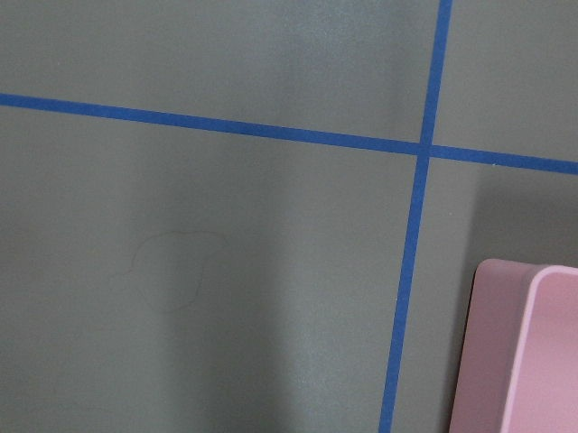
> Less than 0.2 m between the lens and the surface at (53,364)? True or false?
False.
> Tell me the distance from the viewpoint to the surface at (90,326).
0.357 m.
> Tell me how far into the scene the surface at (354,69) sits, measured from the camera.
0.340 m.
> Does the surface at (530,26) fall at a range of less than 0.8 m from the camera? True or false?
True.
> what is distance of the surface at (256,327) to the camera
0.350 m.
